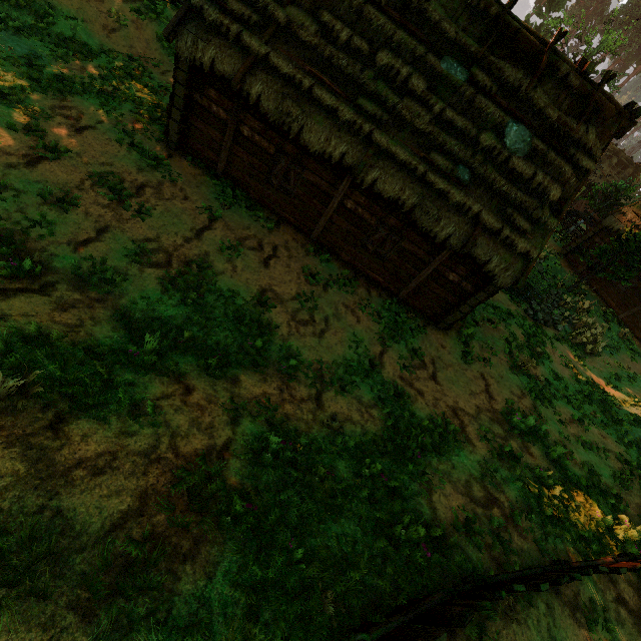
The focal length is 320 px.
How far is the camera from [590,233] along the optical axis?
73.7 ft

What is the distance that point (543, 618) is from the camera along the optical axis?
5.74 m

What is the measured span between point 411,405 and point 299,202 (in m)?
7.60

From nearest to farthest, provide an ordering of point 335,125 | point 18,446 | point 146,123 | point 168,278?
point 18,446, point 168,278, point 335,125, point 146,123

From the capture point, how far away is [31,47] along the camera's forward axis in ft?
35.1

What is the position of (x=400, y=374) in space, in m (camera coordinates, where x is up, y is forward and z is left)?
(-1.68, 10.08, -2.50)

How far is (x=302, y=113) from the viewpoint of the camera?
9008 mm

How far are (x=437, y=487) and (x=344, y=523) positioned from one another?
8.86ft

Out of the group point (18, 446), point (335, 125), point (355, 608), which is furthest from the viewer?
point (335, 125)

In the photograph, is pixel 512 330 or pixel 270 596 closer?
pixel 270 596

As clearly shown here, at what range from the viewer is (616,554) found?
301 inches

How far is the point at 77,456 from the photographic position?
3715 mm

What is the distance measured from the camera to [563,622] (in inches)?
231

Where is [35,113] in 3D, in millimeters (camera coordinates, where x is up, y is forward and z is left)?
(5883, 9117, 8106)

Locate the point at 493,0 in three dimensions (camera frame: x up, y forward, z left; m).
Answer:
(9.17, 9.18, -4.95)

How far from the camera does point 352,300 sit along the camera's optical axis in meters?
11.0

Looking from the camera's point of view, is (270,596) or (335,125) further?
(335,125)

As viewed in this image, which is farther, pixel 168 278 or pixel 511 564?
pixel 168 278

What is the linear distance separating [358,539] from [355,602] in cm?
85

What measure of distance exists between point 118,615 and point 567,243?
33.0 meters

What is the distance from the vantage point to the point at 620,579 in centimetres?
725

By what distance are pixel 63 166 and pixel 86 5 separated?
29.8 ft

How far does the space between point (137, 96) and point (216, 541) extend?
14.6 m
